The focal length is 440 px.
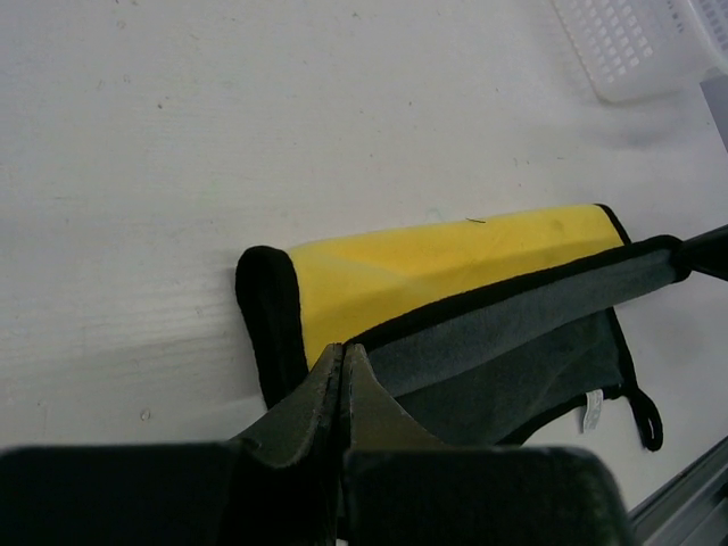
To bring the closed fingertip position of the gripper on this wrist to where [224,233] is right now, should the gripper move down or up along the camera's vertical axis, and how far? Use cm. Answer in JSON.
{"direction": "up", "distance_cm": 4.5}

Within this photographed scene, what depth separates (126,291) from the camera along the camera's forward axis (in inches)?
7.28

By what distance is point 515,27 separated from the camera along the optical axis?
1.329 ft

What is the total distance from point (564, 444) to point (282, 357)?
20.9cm

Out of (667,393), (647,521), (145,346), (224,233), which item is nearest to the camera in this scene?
(145,346)

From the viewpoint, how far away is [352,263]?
0.22m

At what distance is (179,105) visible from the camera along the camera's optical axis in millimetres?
219

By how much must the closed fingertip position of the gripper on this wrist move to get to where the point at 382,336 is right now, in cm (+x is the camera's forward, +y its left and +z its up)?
(2.8, -1.3, 0.1)

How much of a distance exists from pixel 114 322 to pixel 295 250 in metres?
0.08

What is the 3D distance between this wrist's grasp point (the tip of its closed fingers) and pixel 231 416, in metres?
0.08

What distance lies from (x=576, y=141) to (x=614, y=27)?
0.372 feet

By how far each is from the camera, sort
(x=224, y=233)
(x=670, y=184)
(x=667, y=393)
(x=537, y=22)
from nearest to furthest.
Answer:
(x=224, y=233), (x=667, y=393), (x=537, y=22), (x=670, y=184)

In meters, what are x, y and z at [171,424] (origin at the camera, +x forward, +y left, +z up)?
(0.180, 0.082, -0.061)

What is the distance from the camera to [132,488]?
3.1 cm

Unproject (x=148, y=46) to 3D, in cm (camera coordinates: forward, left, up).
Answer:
(21.9, 11.2, 11.5)

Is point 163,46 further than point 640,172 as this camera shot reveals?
No

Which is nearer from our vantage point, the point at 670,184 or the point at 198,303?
the point at 198,303

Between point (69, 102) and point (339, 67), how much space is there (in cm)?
15.3

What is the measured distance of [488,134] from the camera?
1.116 ft

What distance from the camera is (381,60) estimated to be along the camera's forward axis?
30.2 cm

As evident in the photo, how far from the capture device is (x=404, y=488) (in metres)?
0.03

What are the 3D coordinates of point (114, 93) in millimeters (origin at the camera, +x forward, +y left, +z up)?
(204, 120, 85)

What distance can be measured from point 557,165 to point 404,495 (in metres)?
0.40

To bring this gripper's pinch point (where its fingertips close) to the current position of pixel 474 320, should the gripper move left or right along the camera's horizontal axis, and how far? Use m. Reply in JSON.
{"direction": "right", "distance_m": 0.057}

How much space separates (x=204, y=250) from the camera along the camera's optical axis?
20.6cm

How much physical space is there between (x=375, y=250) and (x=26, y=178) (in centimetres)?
15.6

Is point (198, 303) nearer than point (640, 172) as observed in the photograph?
Yes
